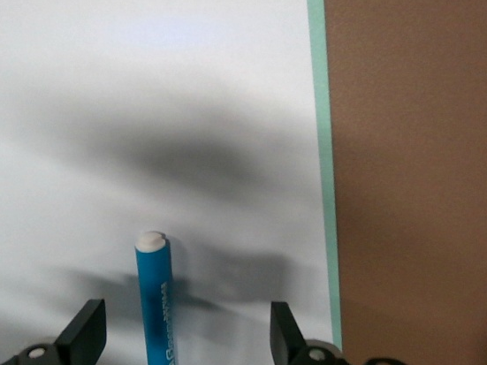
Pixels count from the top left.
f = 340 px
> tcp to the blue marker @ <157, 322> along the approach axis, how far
approx. 13 millimeters
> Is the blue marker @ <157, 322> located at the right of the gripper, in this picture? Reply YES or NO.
NO
